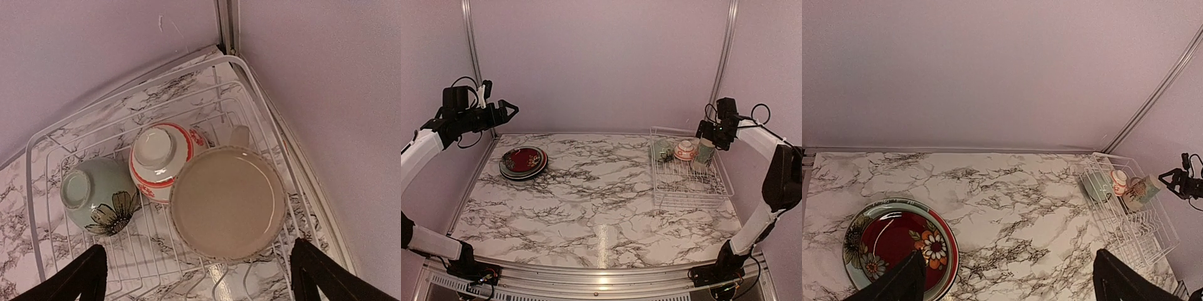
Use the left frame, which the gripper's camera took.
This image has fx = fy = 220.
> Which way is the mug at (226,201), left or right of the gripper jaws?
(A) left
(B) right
(B)
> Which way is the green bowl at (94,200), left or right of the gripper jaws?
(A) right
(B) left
(B)
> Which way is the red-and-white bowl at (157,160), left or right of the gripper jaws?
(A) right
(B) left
(B)
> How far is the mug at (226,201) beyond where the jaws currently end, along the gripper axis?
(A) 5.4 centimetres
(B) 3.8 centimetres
(B)
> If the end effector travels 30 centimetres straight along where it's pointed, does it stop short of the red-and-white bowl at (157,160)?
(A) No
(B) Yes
(A)
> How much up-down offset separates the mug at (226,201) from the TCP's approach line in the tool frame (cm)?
0.4 centimetres up.
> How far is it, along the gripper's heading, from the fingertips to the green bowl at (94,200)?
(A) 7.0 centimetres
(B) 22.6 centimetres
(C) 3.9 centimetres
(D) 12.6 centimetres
(D)
